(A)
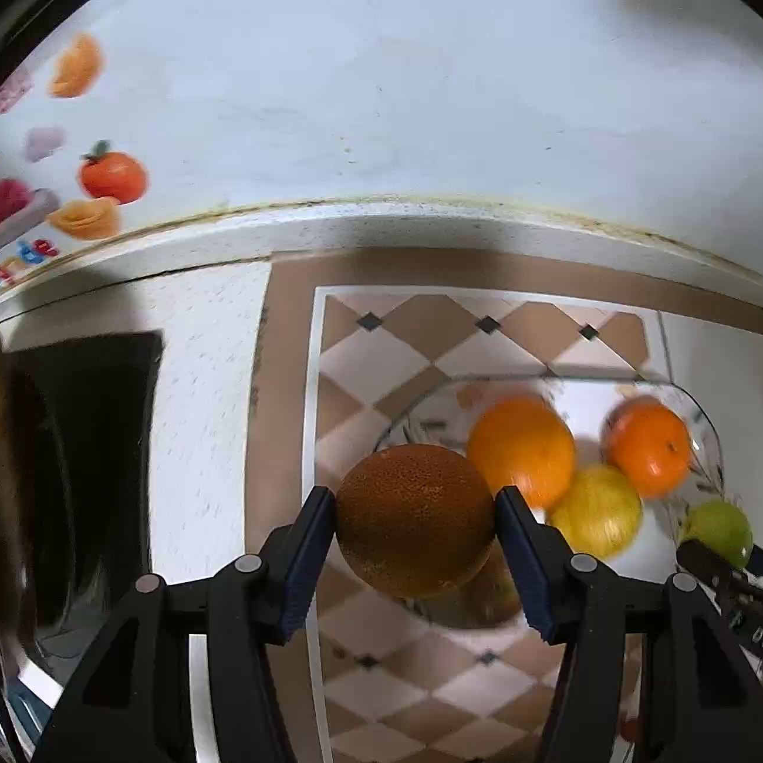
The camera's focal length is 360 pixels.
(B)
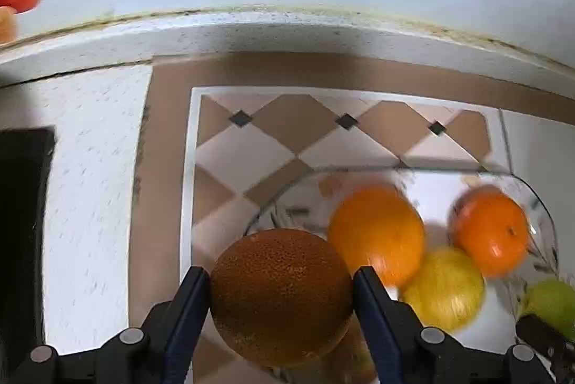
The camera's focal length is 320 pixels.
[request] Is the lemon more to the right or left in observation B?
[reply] right
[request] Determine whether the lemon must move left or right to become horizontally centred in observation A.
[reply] left
